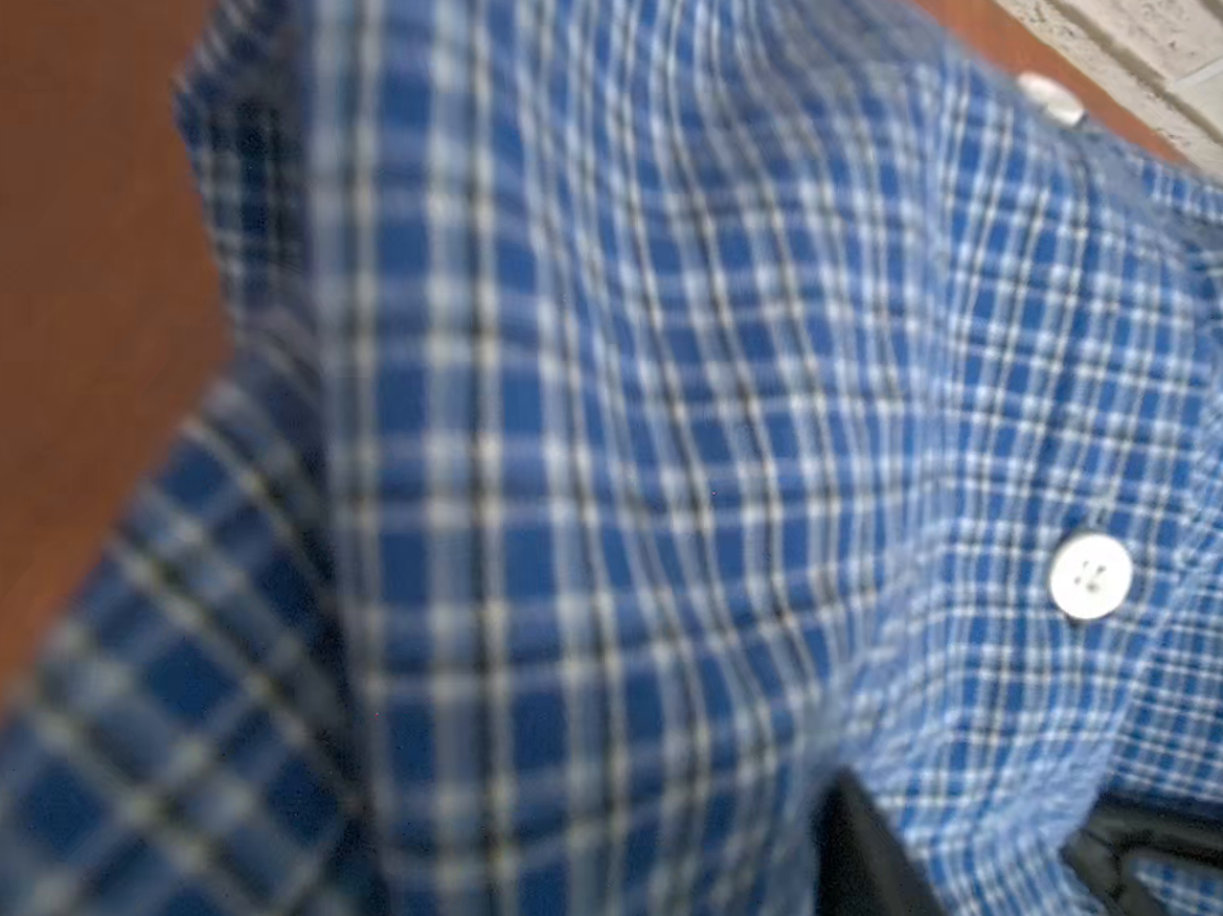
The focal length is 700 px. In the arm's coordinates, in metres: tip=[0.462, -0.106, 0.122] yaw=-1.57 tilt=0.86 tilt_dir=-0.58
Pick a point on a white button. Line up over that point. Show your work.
White button: at (1091, 577)
Going straight down, the gripper lands at: (684, 812)
Gap right in the picture: about 0.068 m
Gap up in the picture: about 0.028 m
Picture right, in the arm's axes = (cos(yaw), sin(yaw)) = (cos(-1.57), sin(-1.57)) = (0.001, -1.000)
Picture up, in the arm's axes = (-sin(yaw), cos(yaw)) = (1.000, 0.001)
Move = gap right * picture right + gap up * picture up = 0.068 * (0.001, -1.000) + 0.028 * (1.000, 0.001) = (0.028, -0.068) m
Target = tip + move = (0.462, -0.106) + (0.028, -0.068) = (0.490, -0.174) m
Length of the move = sqrt(0.028^2 + (-0.068)^2) = 0.074 m
Lined up before the move (within 0.02 m)? 0.074 >= 0.02, so no
